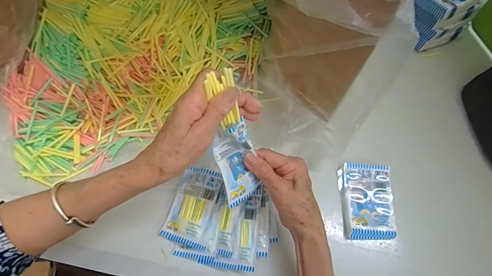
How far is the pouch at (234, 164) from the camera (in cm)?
33.0
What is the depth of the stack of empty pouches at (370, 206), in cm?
42.3
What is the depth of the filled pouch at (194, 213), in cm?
39.8
